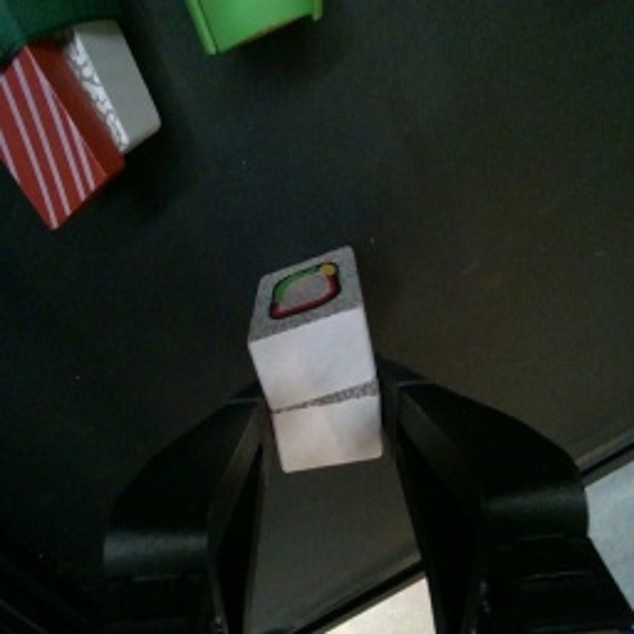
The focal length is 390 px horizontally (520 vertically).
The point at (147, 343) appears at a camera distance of 171 millimeters.
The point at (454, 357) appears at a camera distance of 172 millimeters.
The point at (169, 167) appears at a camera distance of 143 millimeters.
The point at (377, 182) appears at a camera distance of 144 millimeters.
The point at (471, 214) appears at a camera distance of 148 millimeters.
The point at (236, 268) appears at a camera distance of 157 millimeters.
